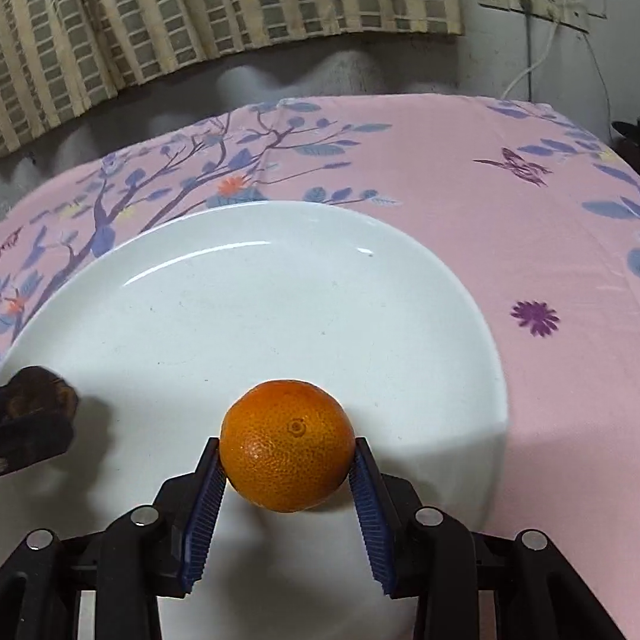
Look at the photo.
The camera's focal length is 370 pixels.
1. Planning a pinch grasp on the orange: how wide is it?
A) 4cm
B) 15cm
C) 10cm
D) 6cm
A
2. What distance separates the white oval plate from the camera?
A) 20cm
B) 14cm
A
